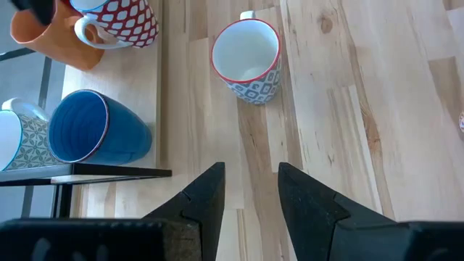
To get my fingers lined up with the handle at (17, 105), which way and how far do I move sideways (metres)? Something like 0.302 metres left.
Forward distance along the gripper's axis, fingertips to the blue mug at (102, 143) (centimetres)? The blue mug at (102, 143) is 13.4 centimetres ahead.
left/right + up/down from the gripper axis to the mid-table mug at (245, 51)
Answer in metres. Go 0.006 metres right and 0.049 metres up.
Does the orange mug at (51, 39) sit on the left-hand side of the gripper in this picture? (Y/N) Y.
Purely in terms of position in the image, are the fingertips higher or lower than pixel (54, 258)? In the image, the fingertips appear higher than pixel (54, 258).
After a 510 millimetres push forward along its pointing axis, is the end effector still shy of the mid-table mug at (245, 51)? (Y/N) N.
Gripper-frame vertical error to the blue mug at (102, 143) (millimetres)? It's 41 millimetres down.
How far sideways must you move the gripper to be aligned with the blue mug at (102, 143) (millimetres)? It comes to 151 millimetres left.
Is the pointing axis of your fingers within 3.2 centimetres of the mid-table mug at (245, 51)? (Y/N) N.
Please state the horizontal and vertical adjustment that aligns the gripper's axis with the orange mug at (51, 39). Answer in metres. Shift 0.274 metres left and 0.067 metres up.
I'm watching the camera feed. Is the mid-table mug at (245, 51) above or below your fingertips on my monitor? In the image, the mid-table mug at (245, 51) is above the fingertips.
